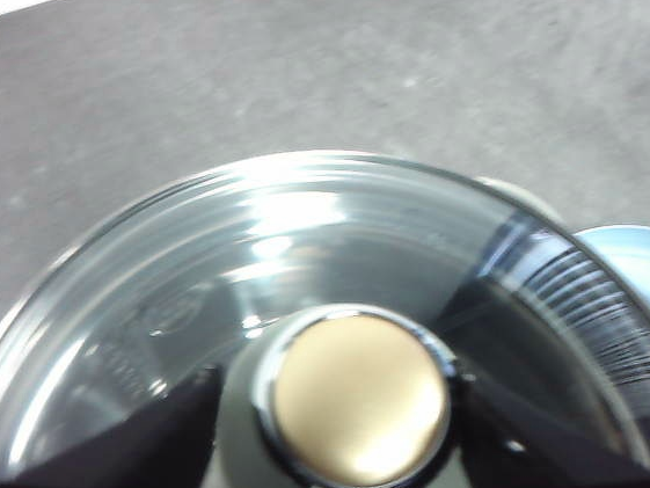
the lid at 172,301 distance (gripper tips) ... 10.0 cm
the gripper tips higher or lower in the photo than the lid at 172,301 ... lower
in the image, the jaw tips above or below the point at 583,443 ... above
